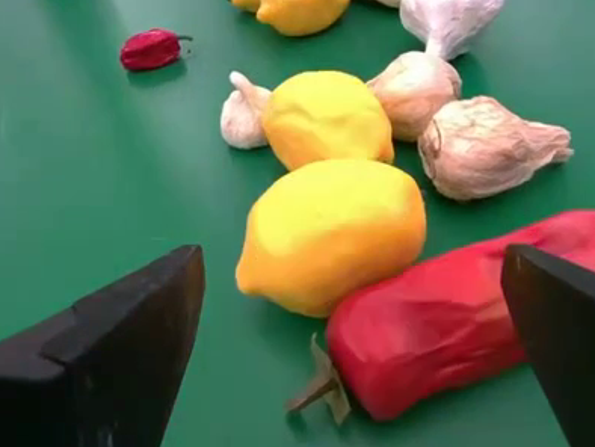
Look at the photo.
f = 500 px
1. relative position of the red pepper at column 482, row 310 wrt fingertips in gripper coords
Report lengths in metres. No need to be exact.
right 0.04, down 0.03, forward 0.03
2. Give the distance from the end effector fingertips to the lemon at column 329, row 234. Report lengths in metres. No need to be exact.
0.05
